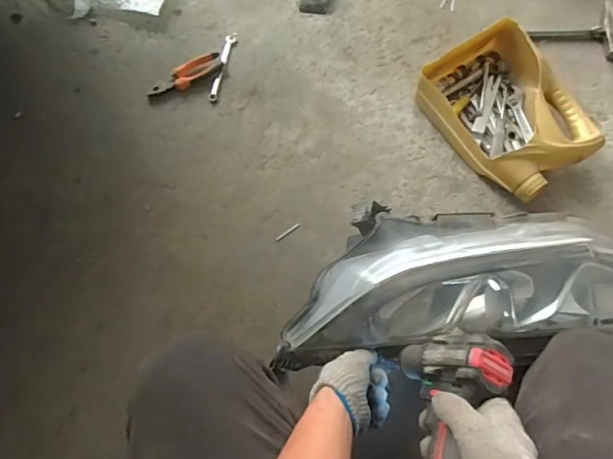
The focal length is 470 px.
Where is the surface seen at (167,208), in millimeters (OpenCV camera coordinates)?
(-247, -37, 844)

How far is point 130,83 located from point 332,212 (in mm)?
489

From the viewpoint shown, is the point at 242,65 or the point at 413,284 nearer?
the point at 413,284

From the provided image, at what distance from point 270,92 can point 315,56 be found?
12.2cm

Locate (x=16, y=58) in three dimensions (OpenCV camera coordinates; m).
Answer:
(-0.585, -0.347, 0.974)

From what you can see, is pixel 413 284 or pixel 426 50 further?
pixel 426 50

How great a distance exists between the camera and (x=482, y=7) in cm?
96.4

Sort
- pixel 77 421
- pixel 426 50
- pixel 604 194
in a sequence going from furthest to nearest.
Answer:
pixel 426 50 > pixel 604 194 > pixel 77 421

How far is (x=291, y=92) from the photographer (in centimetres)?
90.6

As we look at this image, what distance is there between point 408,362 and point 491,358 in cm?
12.0

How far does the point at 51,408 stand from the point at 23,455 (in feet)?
0.276

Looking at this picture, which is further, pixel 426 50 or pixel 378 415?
pixel 426 50

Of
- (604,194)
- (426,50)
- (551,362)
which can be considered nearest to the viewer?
(551,362)

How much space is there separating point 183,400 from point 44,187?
0.600 meters

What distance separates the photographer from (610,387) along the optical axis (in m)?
0.479

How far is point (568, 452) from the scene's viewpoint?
1.446 ft

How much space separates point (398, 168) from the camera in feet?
2.739

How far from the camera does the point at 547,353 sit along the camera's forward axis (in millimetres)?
562

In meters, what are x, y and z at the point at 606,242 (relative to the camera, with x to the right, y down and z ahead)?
(0.413, 0.017, 0.621)

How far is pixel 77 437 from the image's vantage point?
715 mm

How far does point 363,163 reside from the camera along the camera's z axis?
84.2 cm

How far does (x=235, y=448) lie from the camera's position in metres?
0.429

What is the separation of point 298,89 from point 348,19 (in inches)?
7.74
